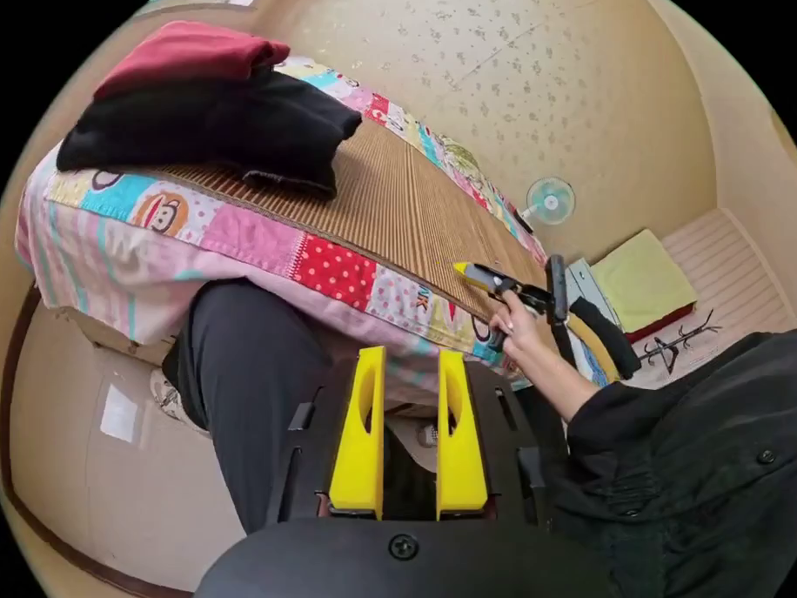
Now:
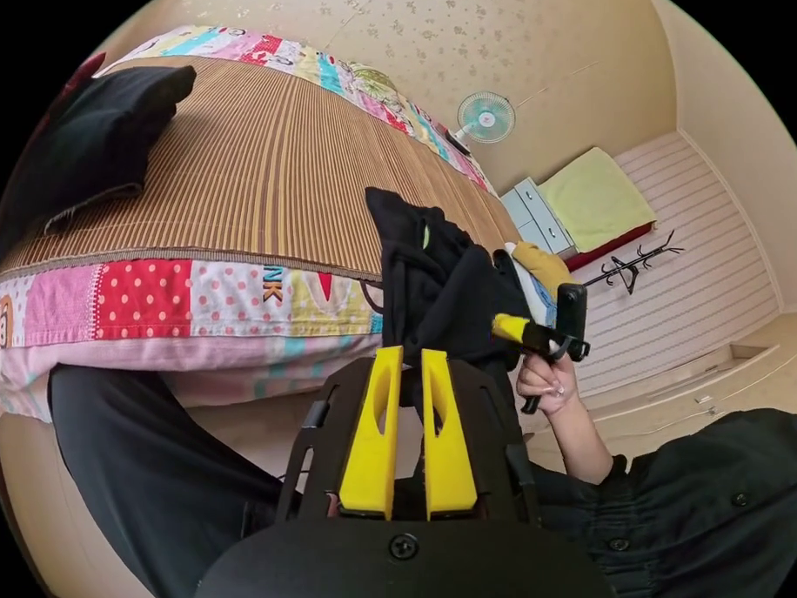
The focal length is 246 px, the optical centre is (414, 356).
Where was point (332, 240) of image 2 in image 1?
[454, 282]
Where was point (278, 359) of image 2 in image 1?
[409, 353]
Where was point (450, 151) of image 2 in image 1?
[518, 228]
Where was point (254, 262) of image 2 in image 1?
[414, 280]
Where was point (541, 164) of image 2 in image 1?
[595, 246]
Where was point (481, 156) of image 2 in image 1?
[544, 236]
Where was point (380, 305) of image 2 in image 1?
[482, 335]
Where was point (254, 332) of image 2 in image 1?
[404, 326]
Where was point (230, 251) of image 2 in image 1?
[399, 266]
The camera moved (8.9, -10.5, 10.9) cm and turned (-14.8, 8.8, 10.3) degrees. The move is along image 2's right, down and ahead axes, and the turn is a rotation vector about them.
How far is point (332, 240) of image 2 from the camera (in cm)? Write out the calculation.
Match in image 1: (454, 282)
Lens distortion: too large to triangulate
Depth by eye ≈ 31.5 cm
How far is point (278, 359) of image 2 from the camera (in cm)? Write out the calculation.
Match in image 1: (409, 353)
Lens distortion: too large to triangulate
Depth by eye ≈ 27.9 cm
